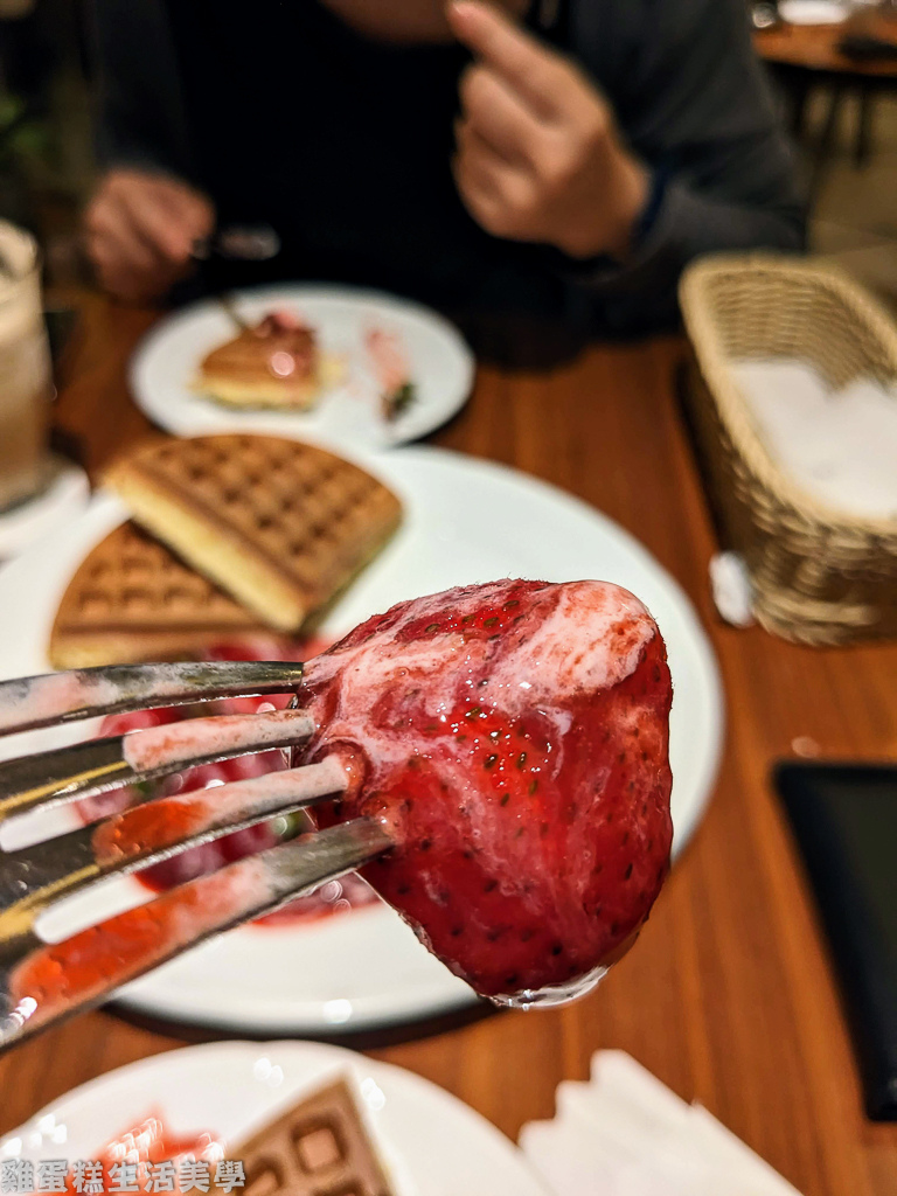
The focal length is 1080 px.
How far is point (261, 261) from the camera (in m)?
0.531
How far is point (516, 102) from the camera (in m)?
0.389
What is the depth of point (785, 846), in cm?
30.4
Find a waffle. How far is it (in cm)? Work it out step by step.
Pixel: (261, 516)
Opposite edges: (110, 471), (379, 550)
Size in pixels = √((379 - 110)² + (550 - 471)²) = 280 px
True size ≈ 9.9 cm
Depth = focal length · true size / size in pixels = 1080 · 9.9 / 280 = 38.2 cm
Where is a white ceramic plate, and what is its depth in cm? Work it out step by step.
Pixel: (336, 339)
Opposite edges: (131, 369), (472, 367)
Size in pixels = √((472 - 131)² + (369 - 367)²) = 341 px
True size ≈ 14.6 cm
Depth = focal length · true size / size in pixels = 1080 · 14.6 / 341 = 46.2 cm
